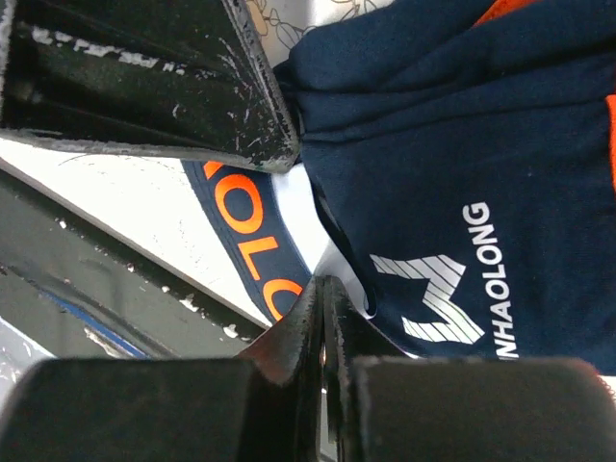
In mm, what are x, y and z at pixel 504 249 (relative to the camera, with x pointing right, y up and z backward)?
(49, -5, -101)

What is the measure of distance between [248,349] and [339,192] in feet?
0.184

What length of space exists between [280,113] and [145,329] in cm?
17.1

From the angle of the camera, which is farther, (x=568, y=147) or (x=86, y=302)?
(x=86, y=302)

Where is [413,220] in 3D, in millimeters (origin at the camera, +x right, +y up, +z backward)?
(28, 3, -111)

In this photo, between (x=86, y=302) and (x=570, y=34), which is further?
(x=86, y=302)

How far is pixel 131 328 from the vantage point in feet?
0.808

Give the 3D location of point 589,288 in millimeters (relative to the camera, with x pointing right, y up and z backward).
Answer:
(66, -13, -94)

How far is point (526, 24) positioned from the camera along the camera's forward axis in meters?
0.089

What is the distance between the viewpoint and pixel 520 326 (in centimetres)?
10.8

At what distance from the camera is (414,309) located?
0.413 feet

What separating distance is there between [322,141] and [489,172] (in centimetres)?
4.9

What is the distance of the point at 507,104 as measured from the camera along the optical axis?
0.089 metres

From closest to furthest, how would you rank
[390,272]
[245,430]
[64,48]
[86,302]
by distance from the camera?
[245,430], [64,48], [390,272], [86,302]

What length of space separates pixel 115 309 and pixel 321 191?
174mm

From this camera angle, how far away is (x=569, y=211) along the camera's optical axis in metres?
0.090

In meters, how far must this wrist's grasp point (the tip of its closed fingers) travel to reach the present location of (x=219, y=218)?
0.046

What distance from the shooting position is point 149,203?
19.6 cm

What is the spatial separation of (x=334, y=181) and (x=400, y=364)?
92 millimetres

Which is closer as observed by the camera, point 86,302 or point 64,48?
point 64,48

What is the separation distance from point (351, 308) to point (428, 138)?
1.88 inches

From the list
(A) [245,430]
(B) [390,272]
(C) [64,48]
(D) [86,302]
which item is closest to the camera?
(A) [245,430]

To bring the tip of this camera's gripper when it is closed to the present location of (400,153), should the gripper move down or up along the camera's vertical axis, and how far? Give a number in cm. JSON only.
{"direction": "up", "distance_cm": 4.0}

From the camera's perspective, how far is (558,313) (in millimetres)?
100

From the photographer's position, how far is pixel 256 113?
11.9 centimetres

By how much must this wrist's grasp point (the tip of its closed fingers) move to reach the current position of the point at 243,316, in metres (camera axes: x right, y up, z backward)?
(-0.037, -0.021, -0.053)

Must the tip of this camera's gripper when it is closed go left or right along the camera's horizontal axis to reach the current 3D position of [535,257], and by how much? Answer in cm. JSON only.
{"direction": "right", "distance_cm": 4.9}
